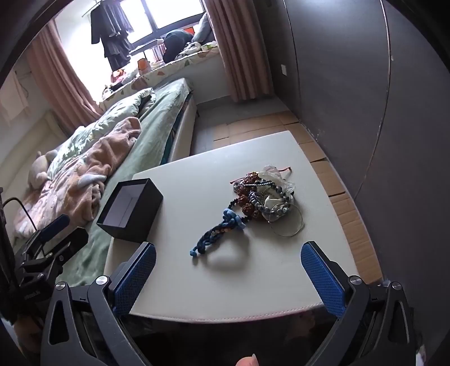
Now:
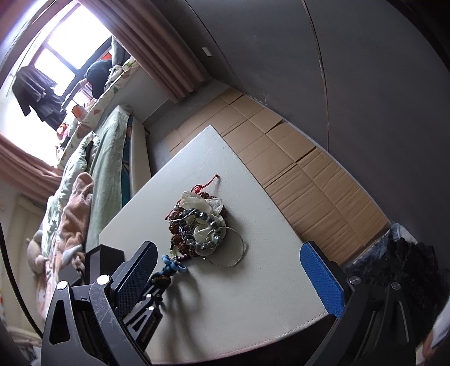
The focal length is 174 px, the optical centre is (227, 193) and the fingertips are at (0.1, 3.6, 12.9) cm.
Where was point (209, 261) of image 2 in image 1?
[270, 227]
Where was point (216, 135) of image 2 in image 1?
[292, 138]
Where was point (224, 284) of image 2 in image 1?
[274, 250]
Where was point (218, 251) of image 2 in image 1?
[279, 221]
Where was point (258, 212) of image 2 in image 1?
[318, 204]
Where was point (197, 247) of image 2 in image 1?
[265, 210]
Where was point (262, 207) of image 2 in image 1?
[322, 202]
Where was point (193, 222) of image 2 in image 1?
[263, 192]
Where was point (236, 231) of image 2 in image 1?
[299, 211]
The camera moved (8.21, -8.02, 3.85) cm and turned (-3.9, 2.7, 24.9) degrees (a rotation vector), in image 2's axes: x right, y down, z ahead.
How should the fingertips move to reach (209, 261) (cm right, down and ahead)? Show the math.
Same point in image 1: (270, 227)
Lens distortion: small
Corrected for the turn = (270, 227) rotated by (3.9, -2.7, -24.9) degrees = (269, 196)
Disparity in y = 196 - 261 = -65 px
Pixels from centre = 196 - 193 = 3 px
Depth = (focal length × move down - pixels from centre × move ahead) / disparity = (174 × (-8.02) - 3 × 3.85) / (-65) = (-1395.48 - 11.55) / (-65) = -1407.03 / (-65) = 21.6 cm
Right of the camera ≈ -2.3 cm
Down from the camera ≈ 9.0 cm
Offset = (right, down, depth) - fingertips = (-2.3, 9.0, 21.6) - (0.1, 3.6, 12.9) = (-2.4, 5.4, 8.7) cm
If I closed now, would that point be between the fingertips? no
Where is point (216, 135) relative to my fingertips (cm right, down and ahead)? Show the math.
Same point in image 1: (292, 138)
Lens distortion: too large to triangulate
Depth ≈ 30.6 cm
Right of the camera ≈ -2.1 cm
Down from the camera ≈ -10.8 cm
Offset = (right, down, depth) - fingertips = (-2.1, -10.8, 30.6) - (0.1, 3.6, 12.9) = (-2.2, -14.4, 17.7) cm
If I closed now, would that point be between the fingertips? no
